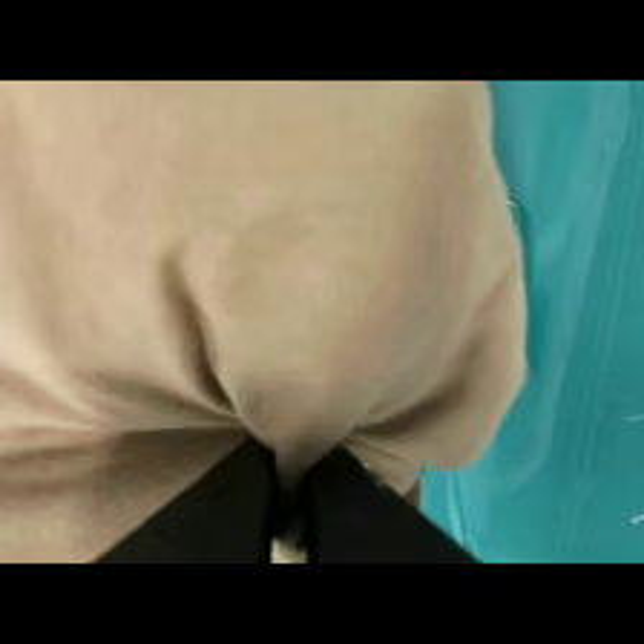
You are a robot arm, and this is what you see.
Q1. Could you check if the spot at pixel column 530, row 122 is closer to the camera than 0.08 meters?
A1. no

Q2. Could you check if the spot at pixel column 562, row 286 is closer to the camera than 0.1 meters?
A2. no

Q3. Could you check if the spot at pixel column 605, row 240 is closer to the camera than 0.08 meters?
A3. no

